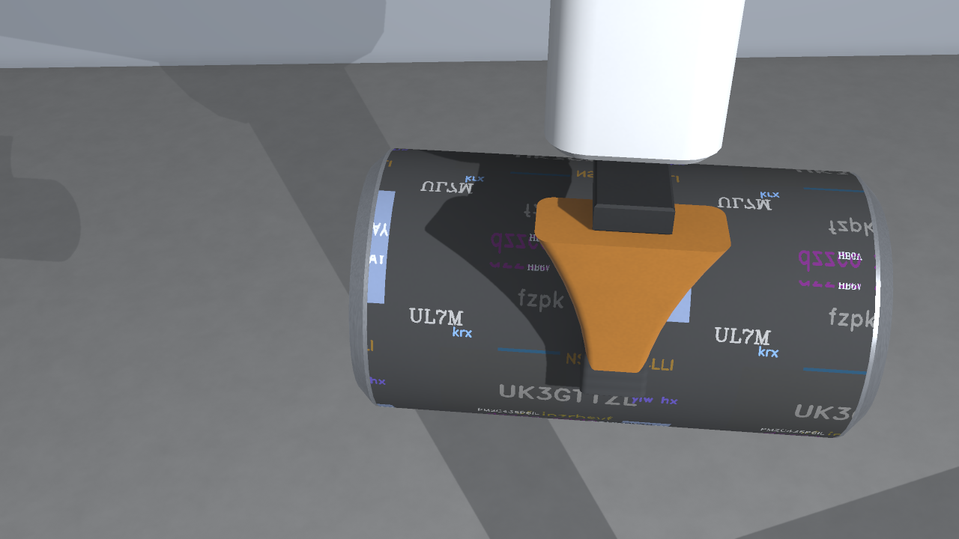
From where this photo was taken, how far away is the can at pixel (515, 327)? Use a full sentence.
Answer: The can at pixel (515, 327) appears at a camera distance of 23.8 centimetres.
From where this photo was taken, how far away is the spot at (153, 251)? Use a full sentence.
Answer: The spot at (153, 251) appears at a camera distance of 237.7 centimetres.
From where this photo was taken, how far away is the spot at (551, 162)? Use a full sentence.
Answer: The spot at (551, 162) appears at a camera distance of 25.6 centimetres.
From where this photo was taken, how far away is the spot at (46, 47)? Use a full sentence.
Answer: The spot at (46, 47) appears at a camera distance of 324.5 centimetres.
